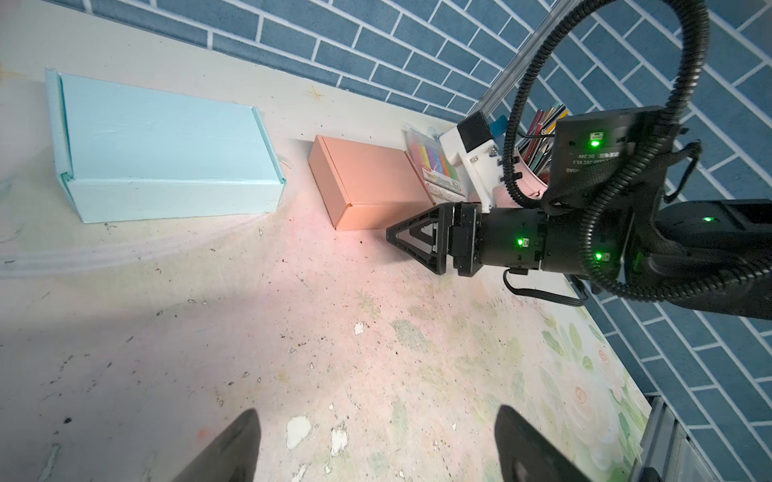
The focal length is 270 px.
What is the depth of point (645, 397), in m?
0.57
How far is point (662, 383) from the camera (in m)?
0.55
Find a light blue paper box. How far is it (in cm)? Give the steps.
Pixel: (157, 154)
Edges: (163, 91), (170, 217)
Apparent size = √((170 - 163)² + (217 - 91)²) = 126 px
Actual size ≈ 11.0 cm
Depth = focal length × actual size / apparent size = 270 × 11.0 / 126 = 23.6 cm
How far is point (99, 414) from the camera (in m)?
0.17
